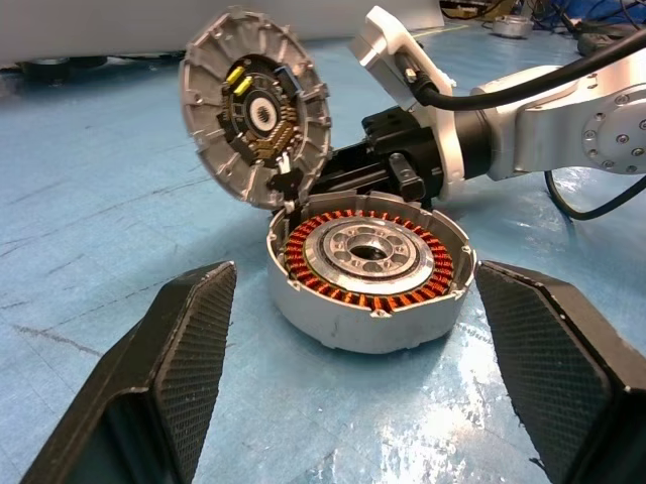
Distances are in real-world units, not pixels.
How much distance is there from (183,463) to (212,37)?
0.158 m

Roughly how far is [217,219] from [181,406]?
0.622 feet

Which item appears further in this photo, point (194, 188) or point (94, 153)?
point (94, 153)

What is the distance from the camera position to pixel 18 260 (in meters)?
0.208

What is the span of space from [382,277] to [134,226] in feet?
0.524

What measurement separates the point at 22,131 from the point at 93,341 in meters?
0.286

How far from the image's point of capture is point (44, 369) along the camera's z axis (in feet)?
0.509

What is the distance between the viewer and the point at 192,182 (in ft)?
0.944

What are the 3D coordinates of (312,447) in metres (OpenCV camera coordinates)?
(-0.004, 0.068, 0.136)

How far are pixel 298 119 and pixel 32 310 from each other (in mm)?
155

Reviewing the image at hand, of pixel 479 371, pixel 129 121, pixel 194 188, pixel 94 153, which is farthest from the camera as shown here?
pixel 129 121

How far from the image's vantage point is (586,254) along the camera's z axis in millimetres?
235

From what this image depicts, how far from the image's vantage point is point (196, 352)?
0.076m

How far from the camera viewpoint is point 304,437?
139 mm

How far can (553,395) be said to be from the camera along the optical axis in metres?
0.072

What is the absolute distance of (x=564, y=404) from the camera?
0.069m

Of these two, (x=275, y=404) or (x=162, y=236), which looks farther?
(x=162, y=236)

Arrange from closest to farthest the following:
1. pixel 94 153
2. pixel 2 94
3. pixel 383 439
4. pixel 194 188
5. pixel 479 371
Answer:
pixel 383 439 → pixel 479 371 → pixel 194 188 → pixel 94 153 → pixel 2 94

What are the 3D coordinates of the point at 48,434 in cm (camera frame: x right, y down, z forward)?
(-9.4, 6.4, 13.5)

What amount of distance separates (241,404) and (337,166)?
0.141 meters

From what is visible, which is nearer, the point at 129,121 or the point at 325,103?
the point at 325,103

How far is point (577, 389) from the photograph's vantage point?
66 mm

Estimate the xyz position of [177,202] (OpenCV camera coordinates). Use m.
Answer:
(-0.097, -0.031, 0.263)
